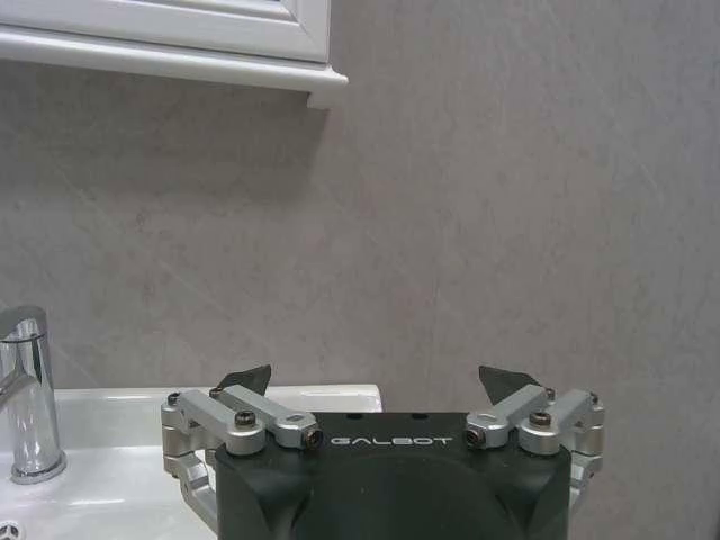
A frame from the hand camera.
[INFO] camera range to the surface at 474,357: 0.638 m
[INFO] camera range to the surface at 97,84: 0.483 m
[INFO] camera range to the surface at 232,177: 0.528 m
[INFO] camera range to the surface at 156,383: 0.557 m
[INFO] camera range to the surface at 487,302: 0.625 m
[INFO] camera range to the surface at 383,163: 0.560 m
